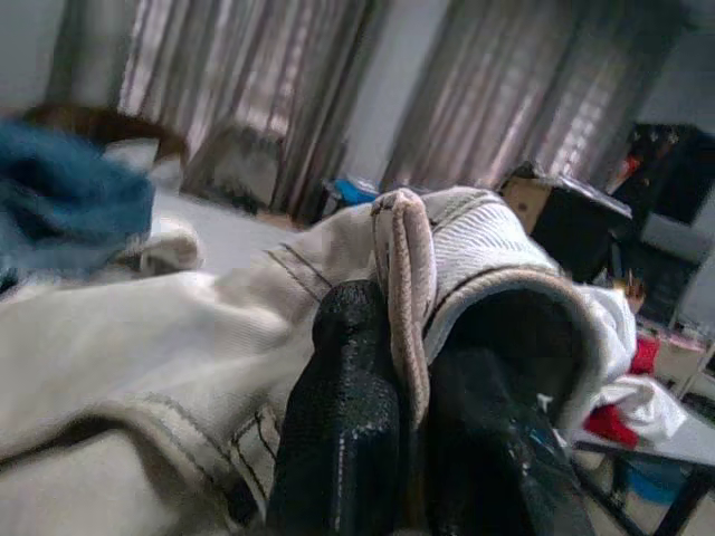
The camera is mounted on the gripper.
Need to know how much deeper the spot at <149, 194> is than the spot at <321, 294>. Answer in centimetres.
38.4

Depth to the spot at <68, 214>, please. Answer in centimetres.
41.6

Would you say the spot at <581, 369> or the spot at <263, 309> is farther from the camera?
spot at <263, 309>

What's the camera depth reading for the spot at <530, 353>? Answer in centimetres.
8.3

What's the distance to the spot at <616, 423> from the camera position? Answer in centimetres.
58.4

Straight-line distance, the spot at <321, 294> to the spot at <263, 309>? Answer in centimetres.
1.8

How far are the spot at <530, 353> and the spot at <149, 194> from each other? Answer in centimetres.
50.7

What distance separates the spot at <68, 214> from the spot at <581, 369>? Answer in centimetres.
46.1

